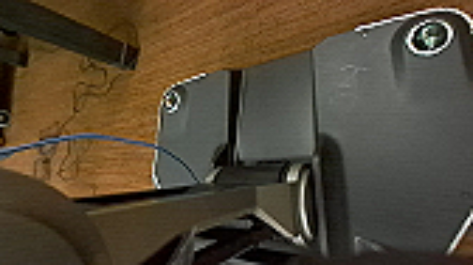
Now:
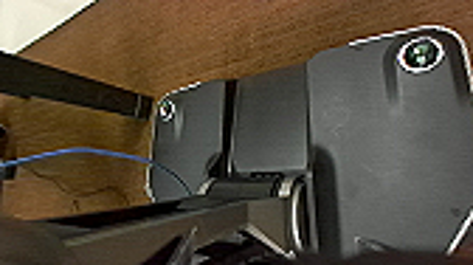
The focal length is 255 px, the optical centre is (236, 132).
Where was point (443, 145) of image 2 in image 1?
[452, 129]
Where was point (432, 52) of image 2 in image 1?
[441, 34]
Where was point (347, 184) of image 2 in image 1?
[355, 170]
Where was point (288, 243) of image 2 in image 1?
[296, 228]
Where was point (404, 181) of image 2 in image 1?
[412, 166]
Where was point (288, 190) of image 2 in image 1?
[296, 176]
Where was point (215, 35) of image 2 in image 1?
[218, 25]
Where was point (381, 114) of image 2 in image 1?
[389, 99]
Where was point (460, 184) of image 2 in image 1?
[470, 168]
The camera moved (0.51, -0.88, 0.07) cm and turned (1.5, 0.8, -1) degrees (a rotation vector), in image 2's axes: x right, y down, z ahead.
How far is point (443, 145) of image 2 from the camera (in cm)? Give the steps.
Match in image 1: (452, 129)
Lens distortion: small
Corrected for the turn = (452, 129) rotated by (-1.5, -0.8, 1) degrees = (446, 139)
Parallax in y = 139 - 145 = -6 px, too small to triangulate
Estimated depth ≈ 36.6 cm
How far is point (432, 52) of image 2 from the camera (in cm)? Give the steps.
Match in image 1: (441, 34)
Lens distortion: small
Corrected for the turn = (441, 34) rotated by (-1.5, -0.8, 1) degrees = (435, 46)
Parallax in y = 46 - 52 = -6 px, too small to triangulate
Estimated depth ≈ 38.0 cm
